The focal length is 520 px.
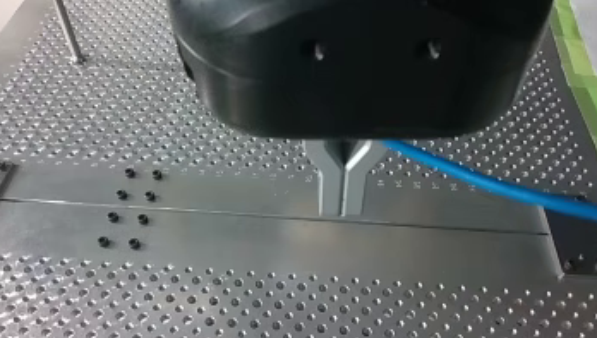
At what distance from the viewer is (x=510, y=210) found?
21.73 inches

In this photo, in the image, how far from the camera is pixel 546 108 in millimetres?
656

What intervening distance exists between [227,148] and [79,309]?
23.2 centimetres

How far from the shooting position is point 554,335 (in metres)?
0.459

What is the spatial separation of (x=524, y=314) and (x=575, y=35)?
1.580 feet

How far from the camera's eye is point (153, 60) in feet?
2.334

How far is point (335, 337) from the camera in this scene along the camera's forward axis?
0.456 m

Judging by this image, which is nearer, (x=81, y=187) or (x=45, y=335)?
(x=45, y=335)

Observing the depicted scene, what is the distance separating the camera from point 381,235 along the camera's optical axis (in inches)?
20.77

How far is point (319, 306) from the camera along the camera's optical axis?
1.568ft

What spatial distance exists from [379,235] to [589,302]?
0.201 meters

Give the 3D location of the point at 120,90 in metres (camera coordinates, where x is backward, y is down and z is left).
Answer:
(-0.671, -0.101, 0.227)

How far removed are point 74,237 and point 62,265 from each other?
31mm

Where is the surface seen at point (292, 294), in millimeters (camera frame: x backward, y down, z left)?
(-485, 117, 6)

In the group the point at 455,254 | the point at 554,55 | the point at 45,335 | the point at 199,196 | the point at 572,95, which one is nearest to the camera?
the point at 45,335

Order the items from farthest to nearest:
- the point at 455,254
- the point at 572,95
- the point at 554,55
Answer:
the point at 554,55 > the point at 572,95 > the point at 455,254

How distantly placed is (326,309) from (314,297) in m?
0.016

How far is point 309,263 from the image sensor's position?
1.657 feet

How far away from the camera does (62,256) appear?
19.95 inches

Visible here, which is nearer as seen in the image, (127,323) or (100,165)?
(127,323)

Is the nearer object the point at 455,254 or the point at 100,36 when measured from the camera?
the point at 455,254

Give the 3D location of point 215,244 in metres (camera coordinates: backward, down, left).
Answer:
(-0.518, 0.075, 0.083)

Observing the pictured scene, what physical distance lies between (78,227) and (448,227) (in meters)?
0.378
